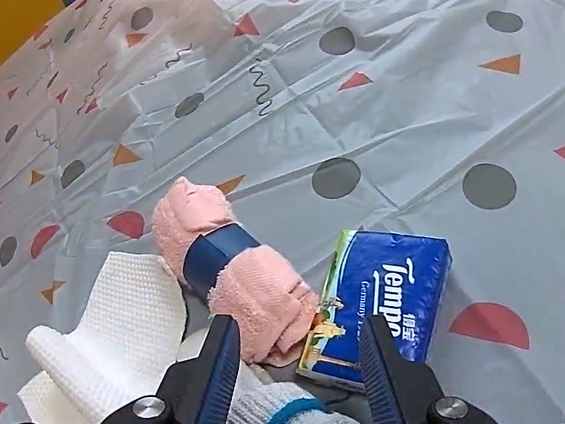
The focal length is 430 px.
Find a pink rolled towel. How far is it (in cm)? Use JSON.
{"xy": [239, 276], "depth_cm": 19.5}
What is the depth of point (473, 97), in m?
0.261
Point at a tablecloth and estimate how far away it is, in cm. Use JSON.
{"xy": [446, 117], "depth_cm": 25.9}
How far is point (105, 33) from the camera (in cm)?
45.7
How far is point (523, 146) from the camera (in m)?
0.228
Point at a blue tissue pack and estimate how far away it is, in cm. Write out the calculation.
Pixel: (384, 294)
Endpoints: (322, 297), (435, 325)
Span in pixels = √((435 − 322)² + (325 − 297)²) = 116 px
True span ≈ 5.2 cm
Depth = focal length × true span / span in pixels = 430 × 5.2 / 116 = 19.3 cm
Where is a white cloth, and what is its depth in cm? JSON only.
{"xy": [121, 338], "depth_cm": 24.8}
